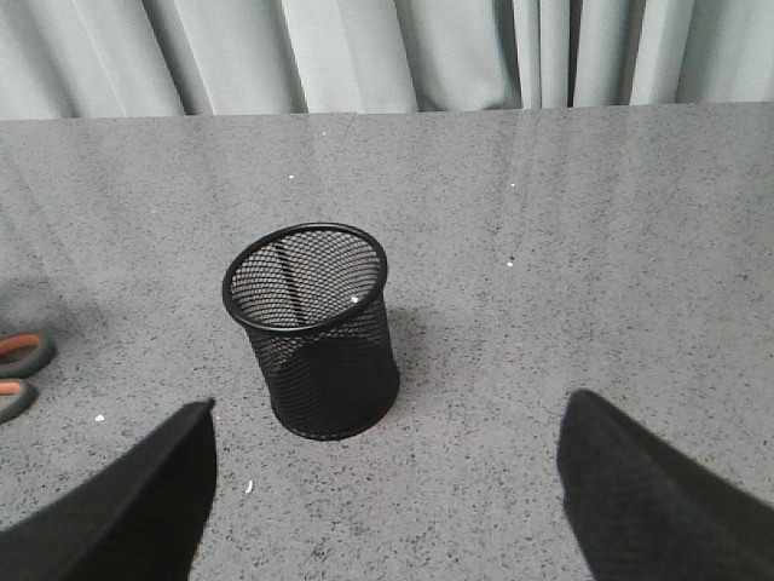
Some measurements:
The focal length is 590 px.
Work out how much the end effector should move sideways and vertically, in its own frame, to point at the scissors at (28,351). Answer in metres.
0.258 metres left, 0.130 metres down

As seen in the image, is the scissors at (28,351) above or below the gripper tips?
Above

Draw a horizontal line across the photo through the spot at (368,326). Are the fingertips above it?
No

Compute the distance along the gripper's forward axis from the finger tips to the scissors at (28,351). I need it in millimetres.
Around 289 millimetres

